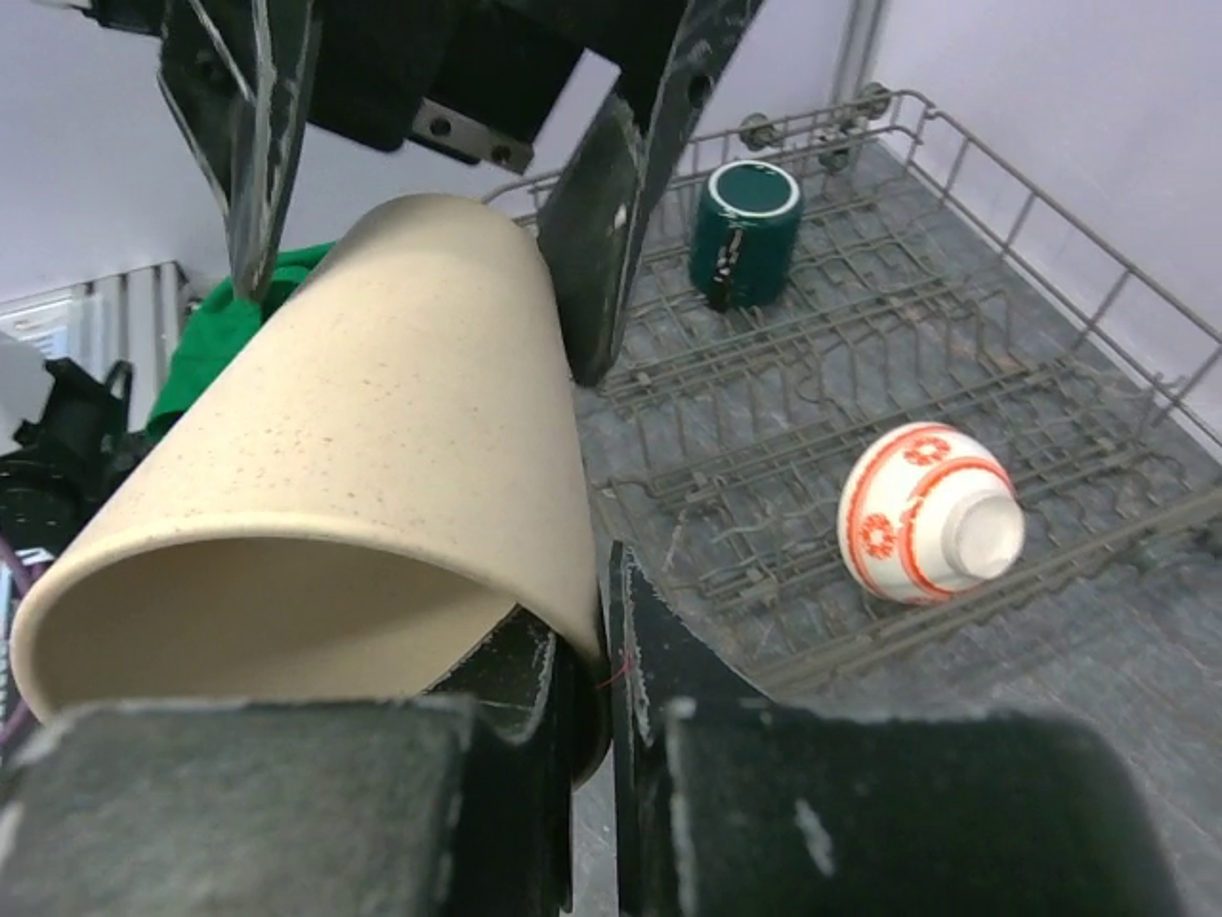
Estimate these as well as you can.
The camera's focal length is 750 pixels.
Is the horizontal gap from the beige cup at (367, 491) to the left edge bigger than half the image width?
No.

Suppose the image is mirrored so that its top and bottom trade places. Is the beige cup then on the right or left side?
Left.

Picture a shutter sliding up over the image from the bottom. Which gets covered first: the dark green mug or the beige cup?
The beige cup.

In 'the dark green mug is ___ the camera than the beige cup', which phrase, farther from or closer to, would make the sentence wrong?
Closer to.

